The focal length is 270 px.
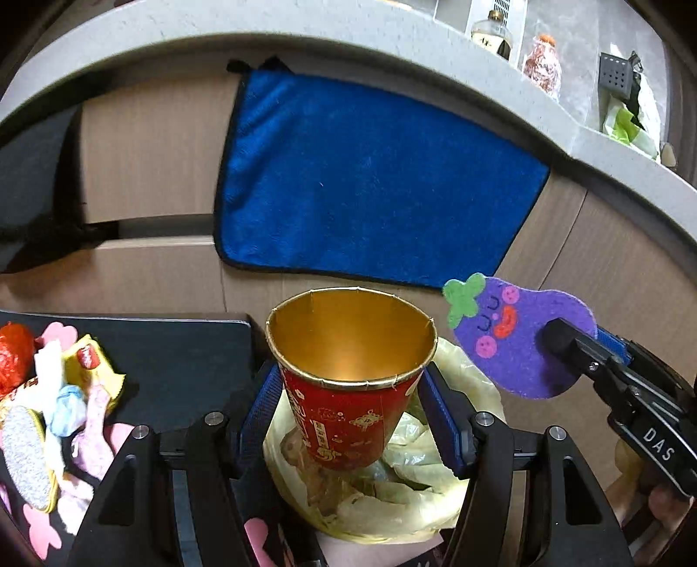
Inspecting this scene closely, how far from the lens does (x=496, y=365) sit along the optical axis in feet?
0.51

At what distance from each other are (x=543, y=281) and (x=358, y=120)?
13.04 inches

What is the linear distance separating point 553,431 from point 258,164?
24.6 centimetres

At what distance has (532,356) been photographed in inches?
5.20

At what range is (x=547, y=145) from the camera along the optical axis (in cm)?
23.8

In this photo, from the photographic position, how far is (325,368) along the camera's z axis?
13.0 cm

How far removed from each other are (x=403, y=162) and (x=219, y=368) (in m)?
0.26

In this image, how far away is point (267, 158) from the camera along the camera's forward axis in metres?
0.19

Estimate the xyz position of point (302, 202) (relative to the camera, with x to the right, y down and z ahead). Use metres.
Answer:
(-0.043, -0.082, 0.226)

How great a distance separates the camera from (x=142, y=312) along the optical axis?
0.25 metres

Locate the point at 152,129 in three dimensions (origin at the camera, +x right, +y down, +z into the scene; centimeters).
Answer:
(-16.7, -13.9, 14.6)

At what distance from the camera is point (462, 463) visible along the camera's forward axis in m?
0.06

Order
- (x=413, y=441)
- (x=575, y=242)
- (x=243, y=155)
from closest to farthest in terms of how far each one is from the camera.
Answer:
(x=243, y=155) < (x=413, y=441) < (x=575, y=242)

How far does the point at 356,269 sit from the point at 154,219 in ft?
0.72

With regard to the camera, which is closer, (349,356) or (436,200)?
(349,356)

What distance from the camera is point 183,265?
9.29 inches

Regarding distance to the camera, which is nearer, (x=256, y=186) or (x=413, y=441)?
(x=256, y=186)
